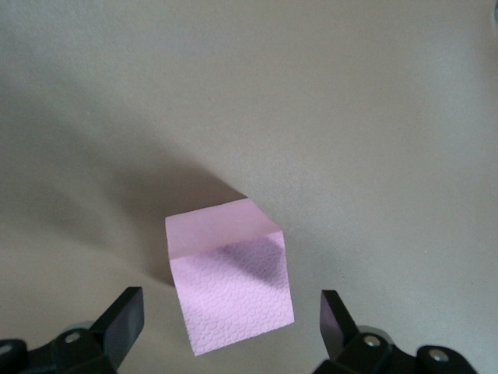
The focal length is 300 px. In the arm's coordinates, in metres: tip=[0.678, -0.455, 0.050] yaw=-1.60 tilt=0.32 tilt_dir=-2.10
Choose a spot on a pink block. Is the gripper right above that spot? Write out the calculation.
Pink block: at (229, 273)
Where the gripper would land: (232, 304)
Error right in the image ≈ -0.002 m
Error up in the image ≈ 0.021 m
Image right, in the arm's axes = (cos(yaw), sin(yaw)) = (cos(-1.60), sin(-1.60)) = (-0.029, -1.000)
Image up, in the arm's axes = (-sin(yaw), cos(yaw)) = (1.000, -0.029)
Move = error right · image right + error up · image up = -0.002 · (-0.029, -1.000) + 0.021 · (1.000, -0.029) = (0.021, 0.001) m
Goal = tip + move = (0.678, -0.455) + (0.021, 0.001) = (0.699, -0.454) m
Distance to move = √(0.021² + 0.001²) = 0.021 m
Lined up (within 0.02 m)? 0.021 ≥ 0.02, so no
